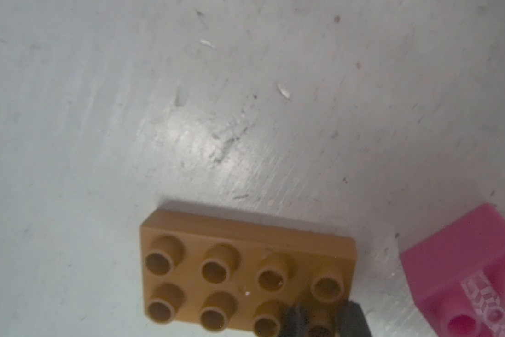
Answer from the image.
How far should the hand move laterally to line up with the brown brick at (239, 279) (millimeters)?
left 20
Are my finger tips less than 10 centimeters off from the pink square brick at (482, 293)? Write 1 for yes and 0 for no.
1
